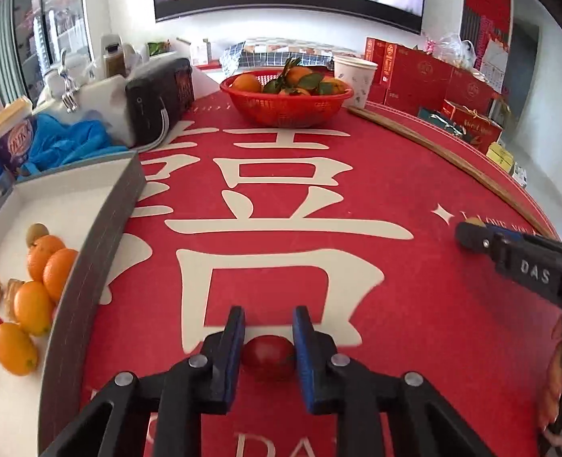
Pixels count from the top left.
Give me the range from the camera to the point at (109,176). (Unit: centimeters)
19.2 centimeters.
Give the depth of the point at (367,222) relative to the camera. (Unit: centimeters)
18.0 centimeters.
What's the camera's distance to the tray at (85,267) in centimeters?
11.0 centimeters.
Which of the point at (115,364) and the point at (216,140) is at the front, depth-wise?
The point at (115,364).
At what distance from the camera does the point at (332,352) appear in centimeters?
8.4 centimeters.
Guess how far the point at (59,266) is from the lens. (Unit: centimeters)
10.0 centimeters.
